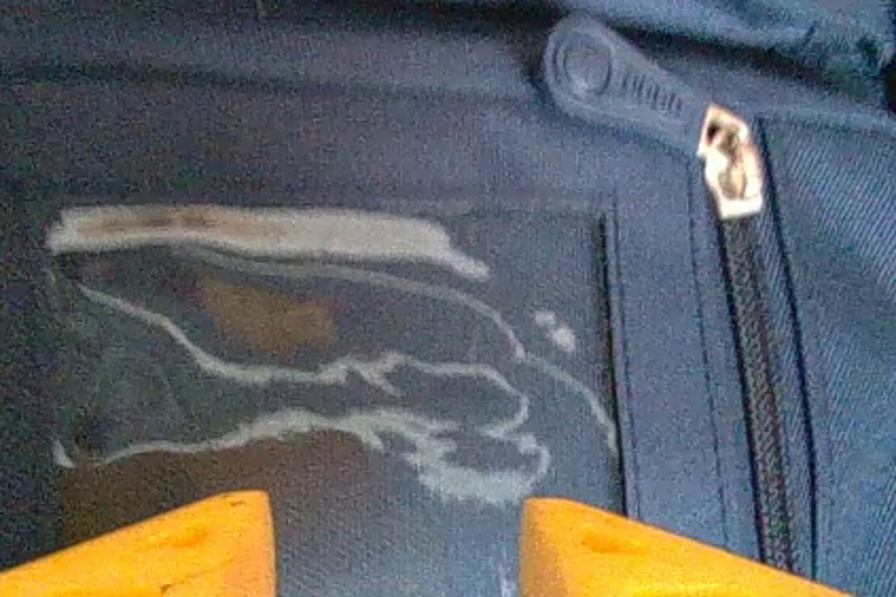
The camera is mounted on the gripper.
Q1. If a hook dragged the zip at (602,81) horizontally until it lined up with the picture's centre, would it move left or right?
A. right
B. left
A1. B. left

Q2. If the zip at (602,81) gets towed away from the middle of the image, which side goes last, right or left?
A. right
B. left
A2. B. left

